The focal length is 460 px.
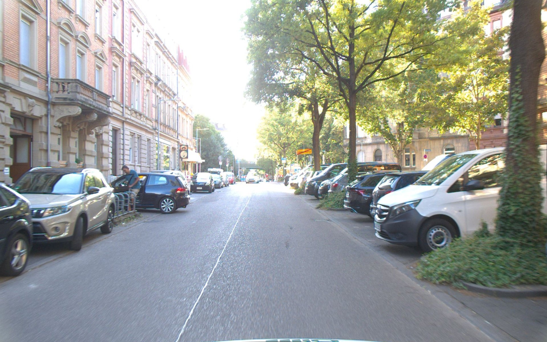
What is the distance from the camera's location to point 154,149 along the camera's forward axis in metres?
38.7

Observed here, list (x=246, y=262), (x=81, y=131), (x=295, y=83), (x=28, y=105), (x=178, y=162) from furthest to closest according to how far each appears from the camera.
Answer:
1. (x=178, y=162)
2. (x=295, y=83)
3. (x=81, y=131)
4. (x=28, y=105)
5. (x=246, y=262)

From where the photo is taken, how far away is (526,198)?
644 centimetres

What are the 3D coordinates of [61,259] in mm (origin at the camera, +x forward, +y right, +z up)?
(8546, -4022, -1610)

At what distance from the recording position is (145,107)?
3533 cm

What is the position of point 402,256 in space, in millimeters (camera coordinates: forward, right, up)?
(8274, 2244, -1508)

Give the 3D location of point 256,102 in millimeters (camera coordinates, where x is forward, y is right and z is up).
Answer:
(31112, -1431, 4256)

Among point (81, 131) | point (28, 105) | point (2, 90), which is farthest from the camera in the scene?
point (81, 131)

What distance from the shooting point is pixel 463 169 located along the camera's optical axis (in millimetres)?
7897

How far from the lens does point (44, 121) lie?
19022 millimetres

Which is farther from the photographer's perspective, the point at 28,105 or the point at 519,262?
the point at 28,105

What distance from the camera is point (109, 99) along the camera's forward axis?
2402 centimetres

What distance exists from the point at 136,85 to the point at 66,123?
12509 mm

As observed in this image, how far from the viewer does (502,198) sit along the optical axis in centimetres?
684

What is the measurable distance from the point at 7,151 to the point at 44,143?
2539mm

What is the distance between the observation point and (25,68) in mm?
17428

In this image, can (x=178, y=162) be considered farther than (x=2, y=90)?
Yes

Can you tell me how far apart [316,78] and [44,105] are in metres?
12.3

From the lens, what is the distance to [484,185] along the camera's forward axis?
799 cm

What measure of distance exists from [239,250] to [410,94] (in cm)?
3549

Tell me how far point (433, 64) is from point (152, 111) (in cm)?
2610

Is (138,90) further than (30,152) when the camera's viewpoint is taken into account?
Yes

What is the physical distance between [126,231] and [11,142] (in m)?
7.52
